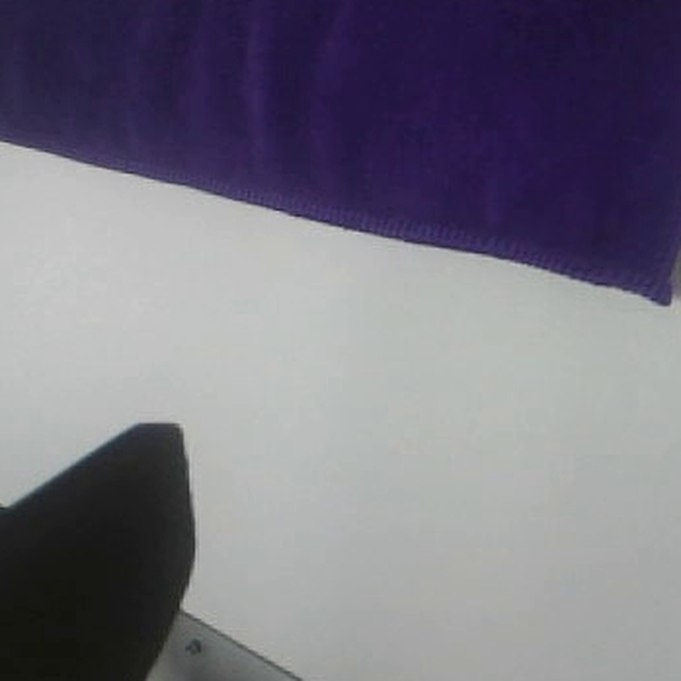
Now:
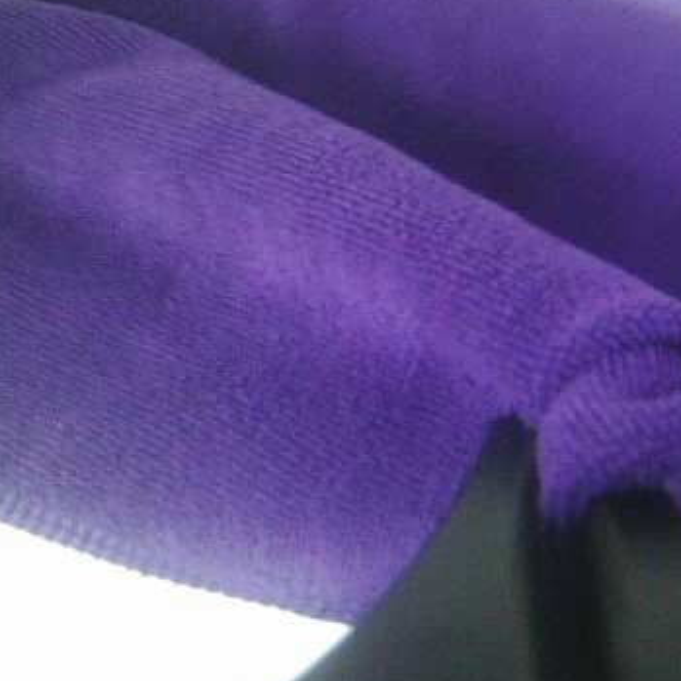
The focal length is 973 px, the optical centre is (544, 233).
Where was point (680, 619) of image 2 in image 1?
on the gripper
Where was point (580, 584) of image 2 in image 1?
on the gripper
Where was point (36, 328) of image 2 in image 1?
out of view
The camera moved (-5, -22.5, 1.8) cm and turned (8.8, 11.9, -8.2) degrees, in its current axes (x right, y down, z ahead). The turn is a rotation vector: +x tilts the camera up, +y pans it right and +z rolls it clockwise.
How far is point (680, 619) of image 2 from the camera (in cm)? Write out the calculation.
Same point in image 1: it moves with the camera, so can't triangulate
Depth: about 7.5 cm
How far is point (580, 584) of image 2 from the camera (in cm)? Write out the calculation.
Same point in image 1: it moves with the camera, so can't triangulate
Depth: about 9.0 cm
